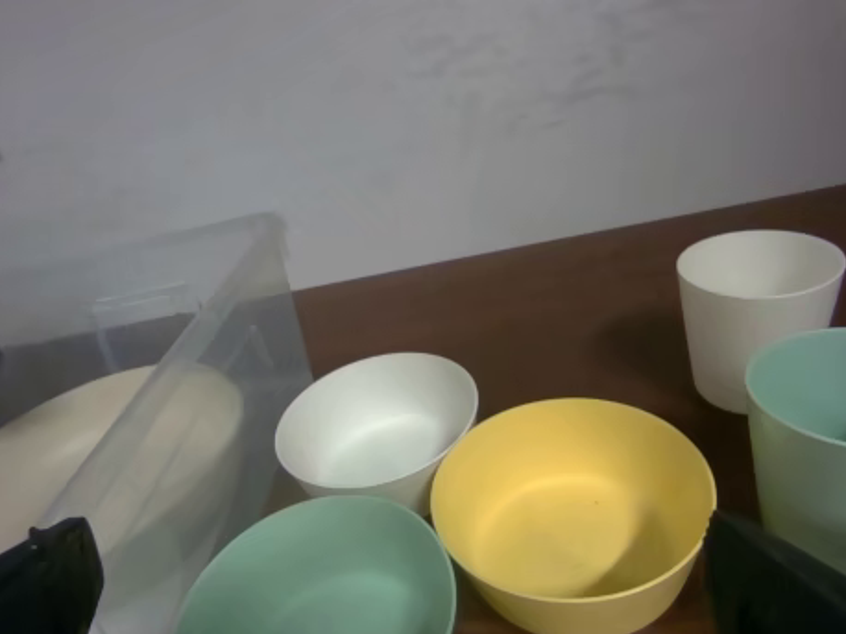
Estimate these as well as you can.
- what is distance of the white bowl located at (374, 426) to the camera
Reply in plain English.
- The distance between the lens and the white bowl located at (374, 426) is 40.2 cm.
- How wide is the yellow bowl located at (573, 488), for grasping purposes? Reply in plain English.
- The yellow bowl located at (573, 488) is approximately 11.7 cm in width.
- Depth reading at the green bowl located at (324, 592)? Reply in plain English.
- The scene depth at the green bowl located at (324, 592) is 29.6 cm.
